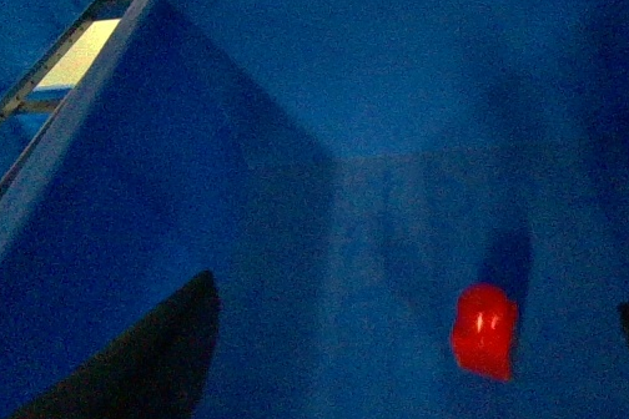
How broad is the bright red block (cm)? Just the number. -> 3.3
Along whichever side is longest, how long is the bright red block (cm)? Just the number. -> 5.4
Find the distance between the bright red block and the deep blue crate. Measure in cm. Just the number. -> 22.8
